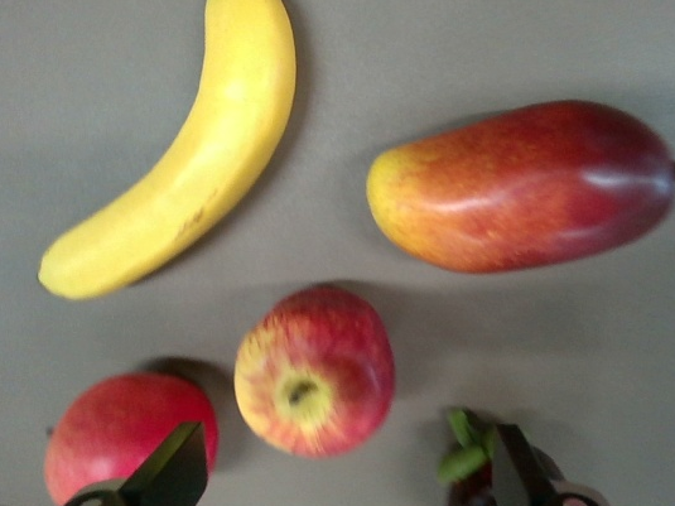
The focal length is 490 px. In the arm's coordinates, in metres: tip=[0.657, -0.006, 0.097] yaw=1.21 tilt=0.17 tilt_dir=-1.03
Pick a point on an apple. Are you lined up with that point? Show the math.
Apple: at (316, 372)
Going straight down, the gripper lands at: (363, 400)
Offset right in the picture ≈ -0.019 m
Offset up in the picture ≈ 0.012 m
Picture right, in the arm's axes = (cos(yaw), sin(yaw)) = (cos(1.21), sin(1.21)) = (0.353, 0.936)
Picture up, in the arm's axes = (-sin(yaw), cos(yaw)) = (-0.936, 0.353)
Move = offset right * picture right + offset up * picture up = -0.019 * (0.353, 0.936) + 0.012 * (-0.936, 0.353) = (-0.018, -0.014) m
Goal = tip + move = (0.657, -0.006) + (-0.018, -0.014) = (0.639, -0.020) m
Distance to move = sqrt((-0.018)^2 + (-0.014)^2) = 0.023 m
Lined up (within 0.02 m)? 0.023 >= 0.02, so no
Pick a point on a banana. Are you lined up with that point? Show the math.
Banana: at (234, 126)
Going straight down, the gripper lands at: (363, 400)
Offset right in the picture ≈ -0.053 m
Offset up in the picture ≈ 0.110 m
Picture right, in the arm's axes = (cos(yaw), sin(yaw)) = (cos(1.21), sin(1.21)) = (0.353, 0.936)
Picture up, in the arm's axes = (-sin(yaw), cos(yaw)) = (-0.936, 0.353)
Move = offset right * picture right + offset up * picture up = -0.053 * (0.353, 0.936) + 0.110 * (-0.936, 0.353) = (-0.122, -0.011) m
Goal = tip + move = (0.657, -0.006) + (-0.122, -0.011) = (0.535, -0.017) m
Distance to move = sqrt((-0.122)^2 + (-0.011)^2) = 0.122 m
Lined up (within 0.02 m)? 0.122 >= 0.02, so no
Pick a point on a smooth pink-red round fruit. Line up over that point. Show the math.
Smooth pink-red round fruit: at (119, 420)
Going straight down, the gripper lands at: (363, 400)
Offset right in the picture ≈ -0.116 m
Offset up in the picture ≈ -0.020 m
Picture right, in the arm's axes = (cos(yaw), sin(yaw)) = (cos(1.21), sin(1.21)) = (0.353, 0.936)
Picture up, in the arm's axes = (-sin(yaw), cos(yaw)) = (-0.936, 0.353)
Move = offset right * picture right + offset up * picture up = -0.116 * (0.353, 0.936) + (-0.020) * (-0.936, 0.353) = (-0.022, -0.116) m
Goal = tip + move = (0.657, -0.006) + (-0.022, -0.116) = (0.635, -0.122) m
Distance to move = sqrt((-0.022)^2 + (-0.116)^2) = 0.118 m
Lined up before moving (within 0.02 m)? 0.118 >= 0.02, so no
